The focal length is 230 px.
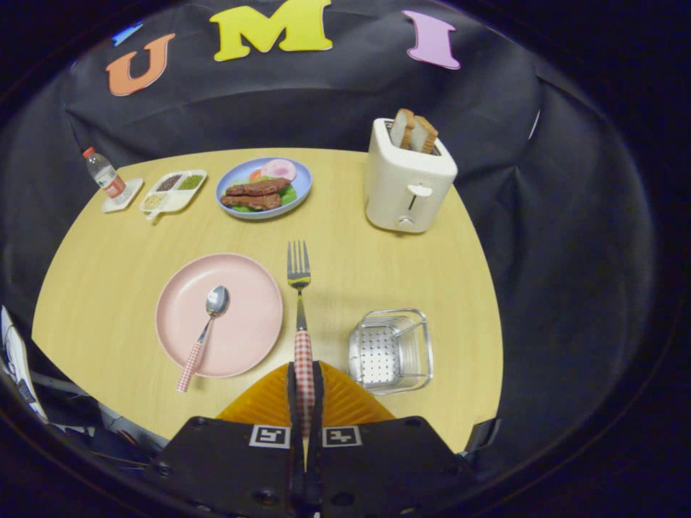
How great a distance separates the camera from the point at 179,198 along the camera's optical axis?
1.324 feet

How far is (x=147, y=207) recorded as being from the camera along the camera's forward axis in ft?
1.23

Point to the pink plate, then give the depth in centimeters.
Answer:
[250,288], 32.5 centimeters

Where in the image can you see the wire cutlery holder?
(391, 350)

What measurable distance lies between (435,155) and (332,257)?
0.901 ft

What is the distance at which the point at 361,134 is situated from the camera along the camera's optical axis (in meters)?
0.62

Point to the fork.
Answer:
(300,302)

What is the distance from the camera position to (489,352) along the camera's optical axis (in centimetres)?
31.2

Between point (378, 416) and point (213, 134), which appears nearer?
point (378, 416)

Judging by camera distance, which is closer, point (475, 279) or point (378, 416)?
point (378, 416)

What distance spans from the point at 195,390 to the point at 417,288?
0.39 m

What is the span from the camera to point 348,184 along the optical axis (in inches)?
19.72

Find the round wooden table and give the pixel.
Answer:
(113, 273)

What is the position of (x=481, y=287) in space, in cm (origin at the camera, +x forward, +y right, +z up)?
(38.6, 26.3, -5.9)

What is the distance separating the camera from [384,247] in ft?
1.34

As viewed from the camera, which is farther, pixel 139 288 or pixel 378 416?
pixel 139 288

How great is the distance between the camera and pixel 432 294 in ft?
1.20

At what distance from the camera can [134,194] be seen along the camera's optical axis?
1.345ft

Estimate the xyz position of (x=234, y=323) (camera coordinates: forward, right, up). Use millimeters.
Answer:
(293, -157, -107)

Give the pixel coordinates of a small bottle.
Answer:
(104, 175)

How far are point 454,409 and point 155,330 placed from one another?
0.50 meters

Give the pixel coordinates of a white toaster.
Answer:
(407, 188)

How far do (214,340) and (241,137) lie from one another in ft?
2.22
